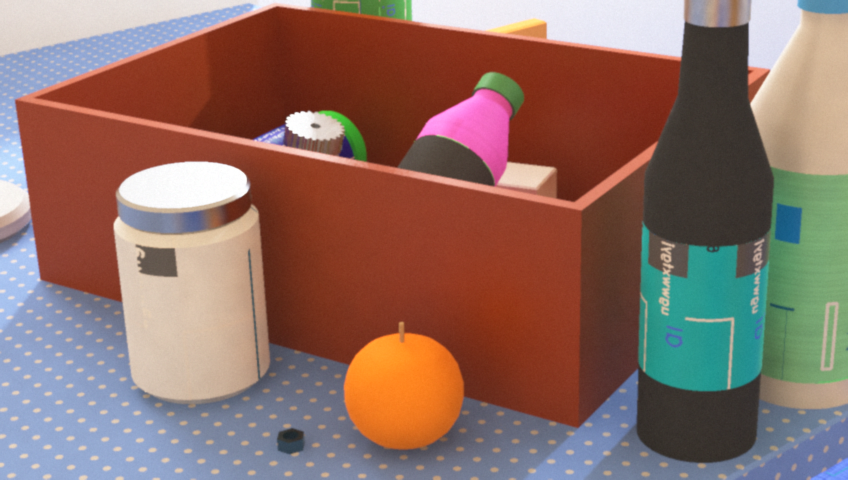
Comparing the gear at pixel (x=314, y=133) and the surface at (x=488, y=477), the smaller distance from the camera belongs to the surface at (x=488, y=477).
The camera sees the bottle at pixel (x=705, y=251) at a depth of 0.685 m.
The estimated distance from the nut at pixel (x=290, y=441) to the gear at pixel (x=314, y=133) is 0.288 m.
Looking through the camera, the nut at pixel (x=290, y=441) is about 0.746 m away.
From the viewpoint of this photo, the surface at (x=292, y=54) is 1.104 m away.
From the viewpoint of this photo, the jar at pixel (x=192, y=282) is 0.763 m away.
Of the surface at (x=294, y=140) and the surface at (x=766, y=128), the camera is farther from the surface at (x=294, y=140).
